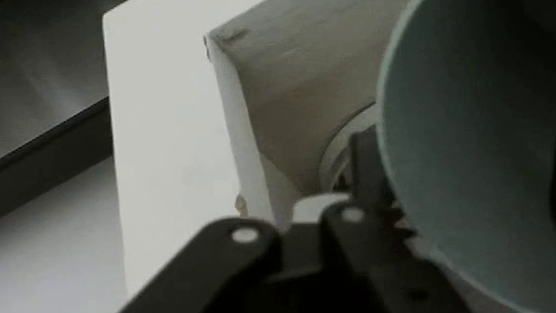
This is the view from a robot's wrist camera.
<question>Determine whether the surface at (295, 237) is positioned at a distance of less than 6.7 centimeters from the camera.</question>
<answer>no</answer>
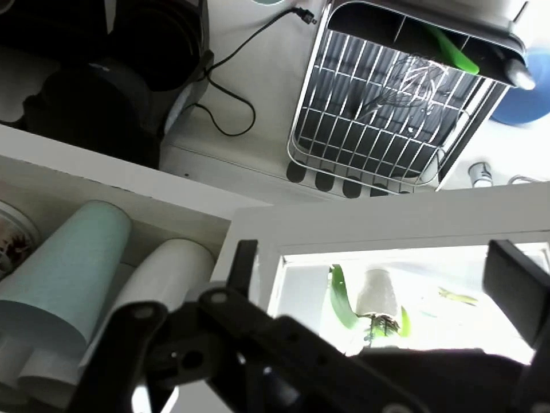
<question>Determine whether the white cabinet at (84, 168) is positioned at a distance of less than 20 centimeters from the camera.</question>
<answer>no</answer>
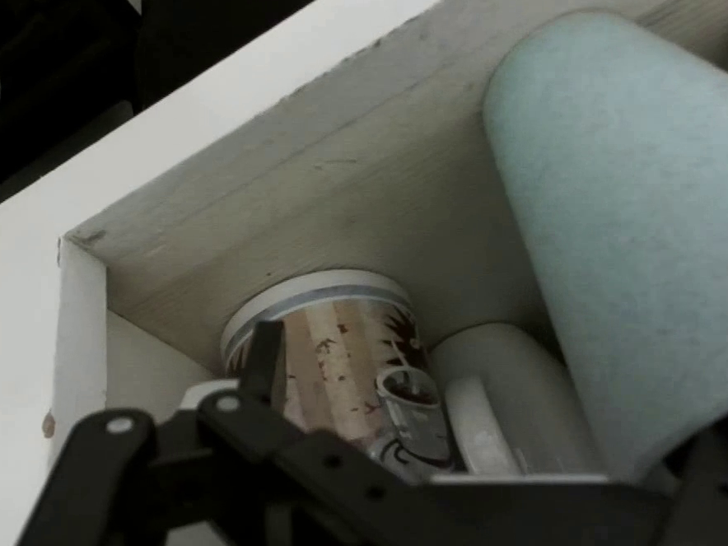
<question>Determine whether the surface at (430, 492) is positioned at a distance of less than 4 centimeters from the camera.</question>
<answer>no</answer>
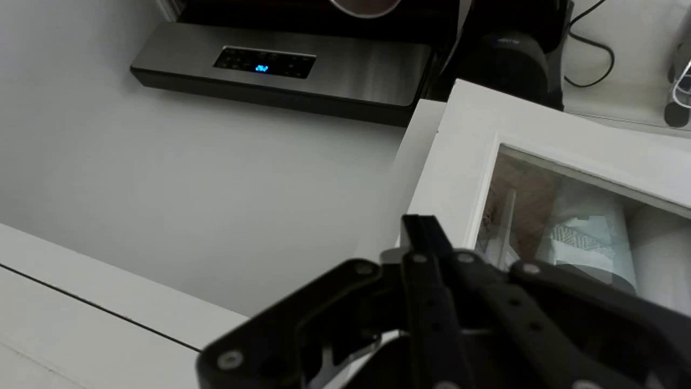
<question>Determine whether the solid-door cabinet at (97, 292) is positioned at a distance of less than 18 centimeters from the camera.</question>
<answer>no</answer>
